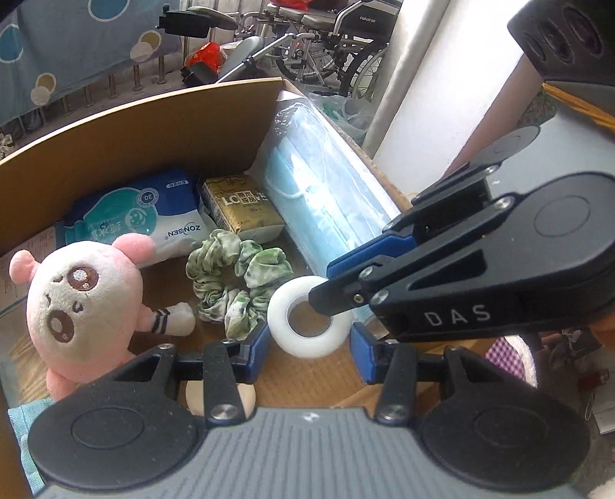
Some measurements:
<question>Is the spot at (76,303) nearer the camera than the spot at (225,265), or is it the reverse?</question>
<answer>the spot at (76,303)</answer>
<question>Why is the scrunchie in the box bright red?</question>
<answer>It isn't red; it's green and white.</answer>
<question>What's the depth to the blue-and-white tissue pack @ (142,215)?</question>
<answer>approx. 8.4 inches</answer>
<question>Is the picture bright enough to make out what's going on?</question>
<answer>Yes, it's evenly lit and the main objects are easy to make out.</answer>
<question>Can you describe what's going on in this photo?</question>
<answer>A black and grey gripper with blue fingertips is holding a white ring over an open cardboard box. Inside the box are a pink and white plush toy, a green patterned scrunchie, a blue and white pack, a small dark and gold box and some light blue face masks in clear plastic. A wheelchair and other items can be seen in the background.</answer>
